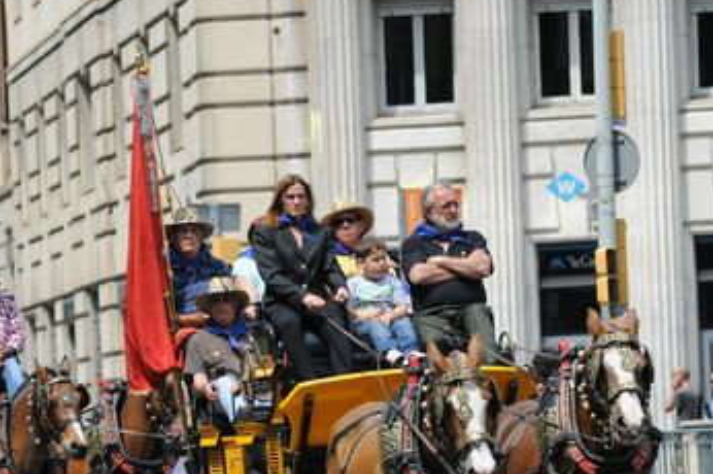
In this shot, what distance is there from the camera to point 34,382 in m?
18.3

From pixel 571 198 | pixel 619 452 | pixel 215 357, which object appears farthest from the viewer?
pixel 571 198

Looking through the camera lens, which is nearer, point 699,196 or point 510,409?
point 510,409

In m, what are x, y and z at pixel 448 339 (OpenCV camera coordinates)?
(0.50, 0.56, 16.22)

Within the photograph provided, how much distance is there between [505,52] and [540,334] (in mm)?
3801

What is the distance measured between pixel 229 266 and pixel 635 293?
21.0 m

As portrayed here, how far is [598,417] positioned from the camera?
14.6m

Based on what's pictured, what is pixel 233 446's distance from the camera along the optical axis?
1648 centimetres

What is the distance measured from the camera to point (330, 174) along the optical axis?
3942cm

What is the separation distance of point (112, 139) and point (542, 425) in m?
33.6

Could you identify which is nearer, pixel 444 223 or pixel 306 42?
pixel 444 223

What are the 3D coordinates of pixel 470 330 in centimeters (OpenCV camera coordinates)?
(64, 52, 1654)

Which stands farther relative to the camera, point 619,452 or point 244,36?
point 244,36

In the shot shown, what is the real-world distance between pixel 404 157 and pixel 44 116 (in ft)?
50.8

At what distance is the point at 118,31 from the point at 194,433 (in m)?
30.0

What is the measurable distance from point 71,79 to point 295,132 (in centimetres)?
1169

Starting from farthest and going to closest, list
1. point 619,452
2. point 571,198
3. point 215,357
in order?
point 571,198 > point 215,357 > point 619,452

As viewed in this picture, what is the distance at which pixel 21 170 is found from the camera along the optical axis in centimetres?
5633

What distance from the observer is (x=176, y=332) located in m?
17.9

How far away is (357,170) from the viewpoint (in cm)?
3956

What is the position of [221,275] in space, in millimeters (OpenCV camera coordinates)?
(-832, 235, 18206)

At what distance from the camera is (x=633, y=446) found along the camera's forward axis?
14.5 meters

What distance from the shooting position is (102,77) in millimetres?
48283
